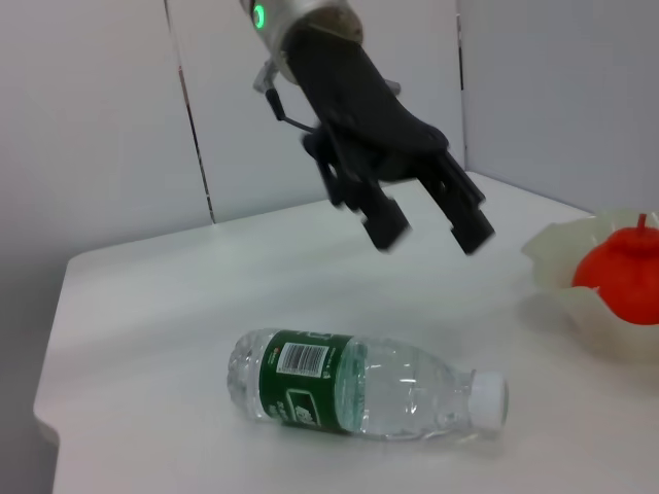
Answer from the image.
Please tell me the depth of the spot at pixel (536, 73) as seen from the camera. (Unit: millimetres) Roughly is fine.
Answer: 781 millimetres
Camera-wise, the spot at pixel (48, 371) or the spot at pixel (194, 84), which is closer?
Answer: the spot at pixel (48, 371)
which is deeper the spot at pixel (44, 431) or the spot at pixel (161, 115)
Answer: the spot at pixel (161, 115)
